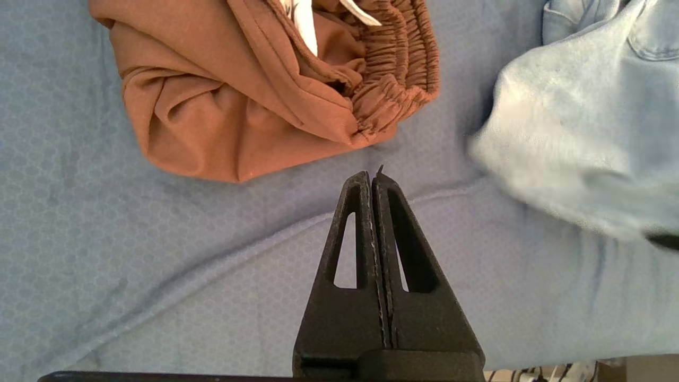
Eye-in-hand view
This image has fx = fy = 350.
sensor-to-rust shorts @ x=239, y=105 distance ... 9.4 inches.
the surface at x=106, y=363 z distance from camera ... 9.4 inches.
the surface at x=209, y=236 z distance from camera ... 10.2 inches.
